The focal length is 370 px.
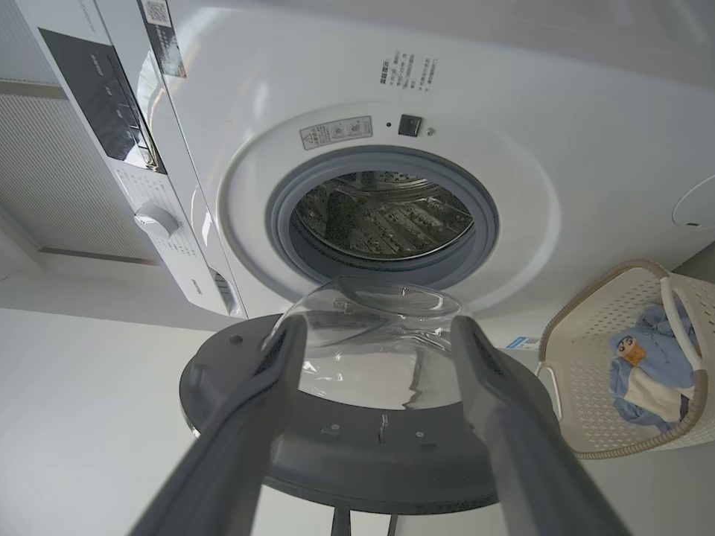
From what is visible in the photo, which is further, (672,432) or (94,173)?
(94,173)

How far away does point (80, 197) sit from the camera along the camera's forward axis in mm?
1228

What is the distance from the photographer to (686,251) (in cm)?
46.5

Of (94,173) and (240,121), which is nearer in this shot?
(240,121)

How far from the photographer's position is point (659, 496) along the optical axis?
1.674 feet

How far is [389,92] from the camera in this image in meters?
0.326

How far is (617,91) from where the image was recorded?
0.983ft

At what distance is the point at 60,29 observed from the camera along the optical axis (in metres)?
0.311

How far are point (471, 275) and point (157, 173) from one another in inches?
18.14

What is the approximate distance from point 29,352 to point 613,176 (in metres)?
1.691

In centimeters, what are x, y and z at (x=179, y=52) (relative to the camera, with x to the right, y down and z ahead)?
(-15.2, -18.4, 31.5)

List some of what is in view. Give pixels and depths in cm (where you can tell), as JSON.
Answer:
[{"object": "control panel", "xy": [107, 96], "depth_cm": 36.7}, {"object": "door", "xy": [369, 455]}]

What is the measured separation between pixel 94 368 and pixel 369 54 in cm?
141.7

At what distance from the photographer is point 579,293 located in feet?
1.822

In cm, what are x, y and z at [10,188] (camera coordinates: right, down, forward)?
(-114.9, -26.3, 121.5)

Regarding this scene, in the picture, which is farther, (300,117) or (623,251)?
(623,251)

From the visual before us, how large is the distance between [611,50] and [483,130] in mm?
121

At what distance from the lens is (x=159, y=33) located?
0.990ft
